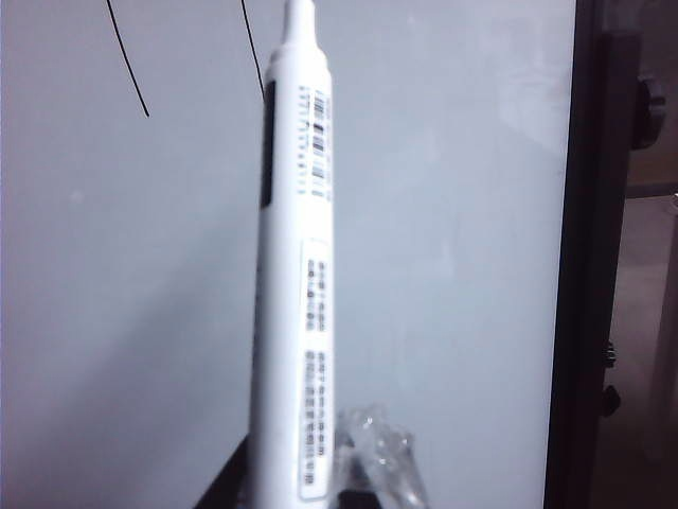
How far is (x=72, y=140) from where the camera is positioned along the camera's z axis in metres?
0.36

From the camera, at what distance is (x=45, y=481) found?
552 millimetres

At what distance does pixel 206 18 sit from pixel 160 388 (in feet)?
1.11

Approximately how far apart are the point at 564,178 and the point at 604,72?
76 millimetres

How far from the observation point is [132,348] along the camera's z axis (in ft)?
1.50

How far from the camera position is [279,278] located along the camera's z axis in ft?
0.27

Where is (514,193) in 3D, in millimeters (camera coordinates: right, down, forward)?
(127, -45, 363)

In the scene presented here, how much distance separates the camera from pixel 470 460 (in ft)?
1.56

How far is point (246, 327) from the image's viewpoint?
0.43 m

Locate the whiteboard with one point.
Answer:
(445, 212)

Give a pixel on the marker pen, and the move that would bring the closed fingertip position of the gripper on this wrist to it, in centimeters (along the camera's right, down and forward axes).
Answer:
(293, 266), offset (0.0, -3.5, -1.4)

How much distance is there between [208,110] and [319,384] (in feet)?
1.00

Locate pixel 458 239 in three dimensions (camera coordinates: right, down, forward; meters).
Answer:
(0.089, -0.011, 0.379)

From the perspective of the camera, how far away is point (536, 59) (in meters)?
0.33

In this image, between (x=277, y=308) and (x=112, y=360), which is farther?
(x=112, y=360)

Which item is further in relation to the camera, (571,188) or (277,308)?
(571,188)

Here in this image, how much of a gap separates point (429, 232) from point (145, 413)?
34.3 cm

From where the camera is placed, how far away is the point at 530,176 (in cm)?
36.0
